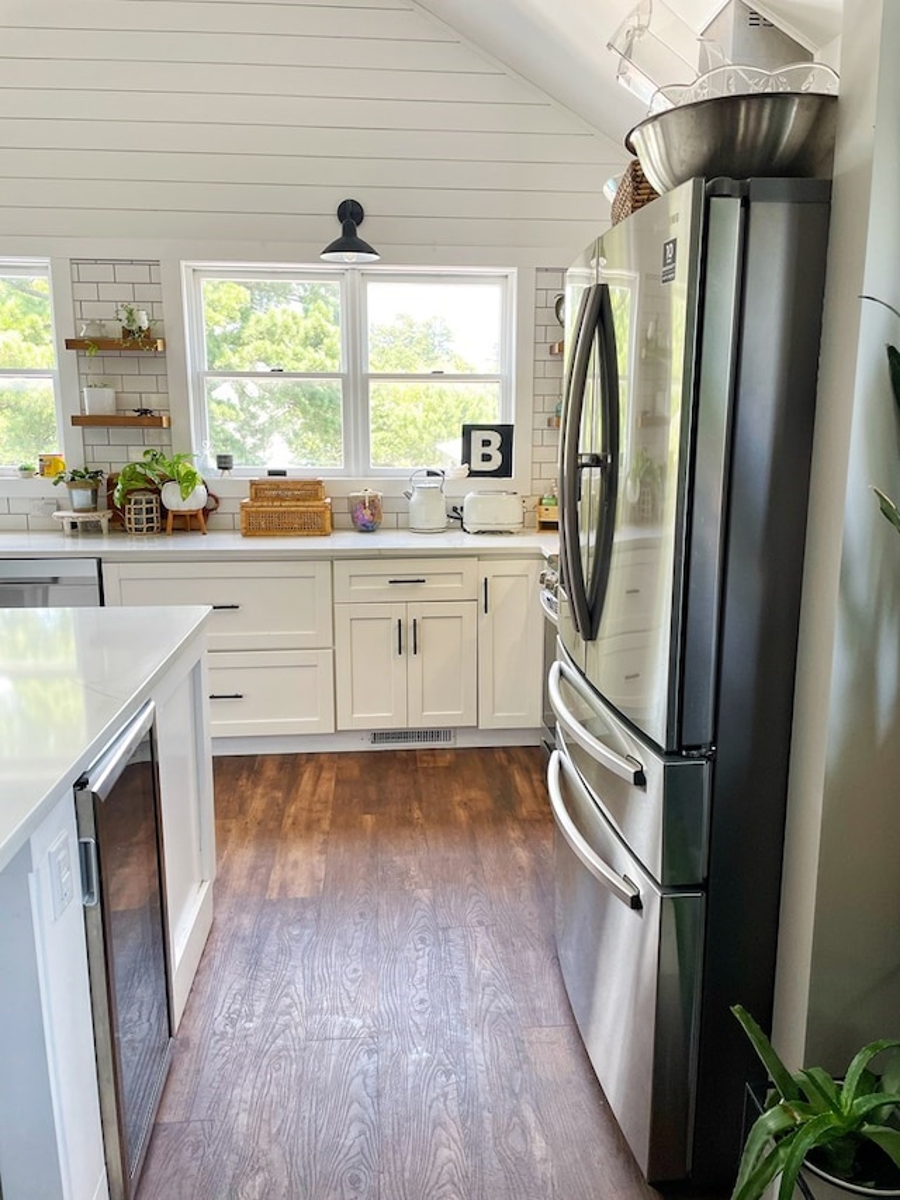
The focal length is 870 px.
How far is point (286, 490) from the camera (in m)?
3.910
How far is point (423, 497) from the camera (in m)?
3.889
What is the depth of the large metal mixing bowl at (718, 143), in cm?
134.4
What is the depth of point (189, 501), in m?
3.770
